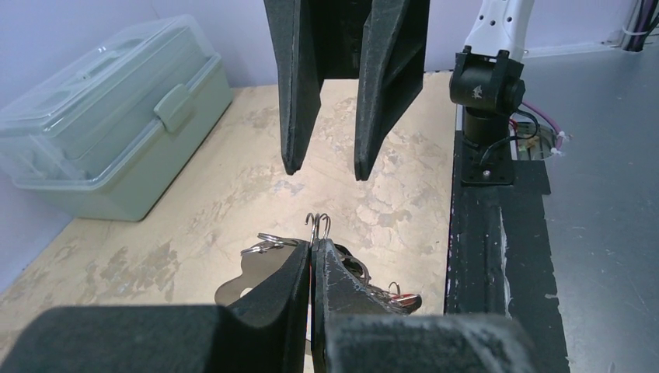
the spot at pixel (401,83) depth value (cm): 16.1
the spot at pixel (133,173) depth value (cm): 56.7
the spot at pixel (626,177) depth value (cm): 42.6
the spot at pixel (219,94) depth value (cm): 77.7
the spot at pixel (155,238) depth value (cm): 56.3
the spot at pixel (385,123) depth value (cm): 14.7
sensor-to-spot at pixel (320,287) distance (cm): 9.1
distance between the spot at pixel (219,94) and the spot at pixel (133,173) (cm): 29.6
